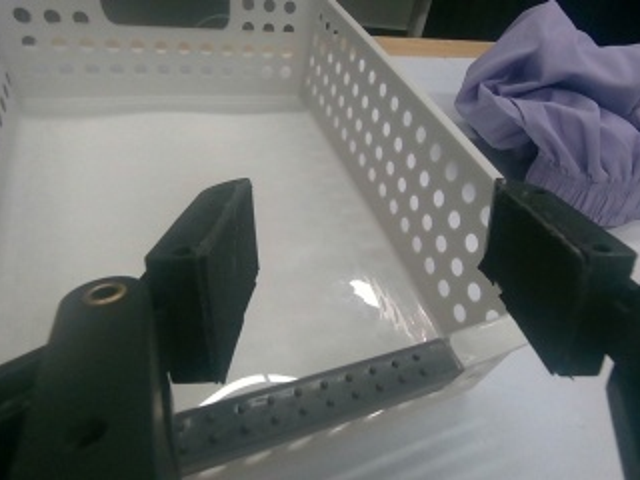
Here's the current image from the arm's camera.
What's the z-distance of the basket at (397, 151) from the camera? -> 9.2 inches
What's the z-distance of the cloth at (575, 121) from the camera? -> 10.3 inches
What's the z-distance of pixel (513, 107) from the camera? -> 10.8 inches
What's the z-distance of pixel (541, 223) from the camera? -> 3.3 inches
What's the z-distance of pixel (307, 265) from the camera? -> 9.3 inches
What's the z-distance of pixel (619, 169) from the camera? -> 10.7 inches
